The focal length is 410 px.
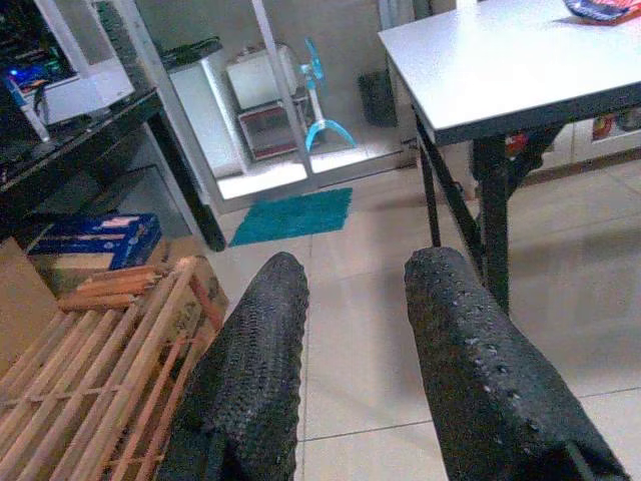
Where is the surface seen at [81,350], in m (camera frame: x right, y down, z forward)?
(-0.386, 0.179, 0.643)

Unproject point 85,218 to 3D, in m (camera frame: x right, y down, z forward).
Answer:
(-0.605, -0.049, 1.028)

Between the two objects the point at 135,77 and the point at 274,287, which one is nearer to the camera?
the point at 274,287

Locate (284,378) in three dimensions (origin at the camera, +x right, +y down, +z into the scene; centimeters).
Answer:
(-0.6, 2.2, 6.4)

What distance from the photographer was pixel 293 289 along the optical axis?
0.286 ft

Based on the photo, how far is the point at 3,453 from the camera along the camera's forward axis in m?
0.521

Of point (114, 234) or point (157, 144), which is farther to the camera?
point (157, 144)

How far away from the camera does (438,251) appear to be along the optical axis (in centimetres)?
9.2

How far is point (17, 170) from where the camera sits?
0.790 m

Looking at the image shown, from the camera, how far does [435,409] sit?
0.075m

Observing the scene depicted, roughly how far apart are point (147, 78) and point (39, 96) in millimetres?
392

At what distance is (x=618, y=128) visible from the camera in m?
1.437

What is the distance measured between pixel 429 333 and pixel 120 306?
2.431ft

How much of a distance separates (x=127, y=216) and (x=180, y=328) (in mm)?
319

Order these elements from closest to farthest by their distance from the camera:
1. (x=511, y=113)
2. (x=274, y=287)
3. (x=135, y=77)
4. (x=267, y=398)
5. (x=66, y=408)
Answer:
(x=267, y=398) < (x=274, y=287) < (x=511, y=113) < (x=66, y=408) < (x=135, y=77)

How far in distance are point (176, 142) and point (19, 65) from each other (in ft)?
1.613

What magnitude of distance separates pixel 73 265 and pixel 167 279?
0.979ft

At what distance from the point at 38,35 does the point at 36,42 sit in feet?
0.076

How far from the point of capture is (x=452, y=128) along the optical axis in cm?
37.0

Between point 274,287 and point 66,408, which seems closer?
point 274,287

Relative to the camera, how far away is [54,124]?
43.26 inches

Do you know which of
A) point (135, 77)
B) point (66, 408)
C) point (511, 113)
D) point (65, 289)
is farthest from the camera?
point (135, 77)

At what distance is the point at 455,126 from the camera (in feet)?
1.213
